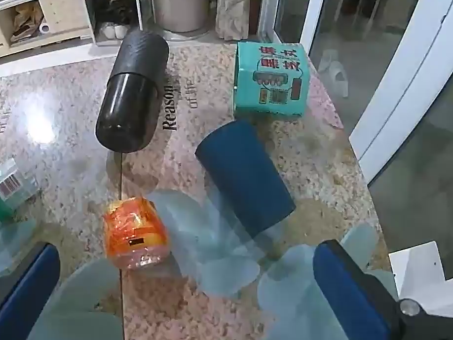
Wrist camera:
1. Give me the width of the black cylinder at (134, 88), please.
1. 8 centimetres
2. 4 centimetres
1.
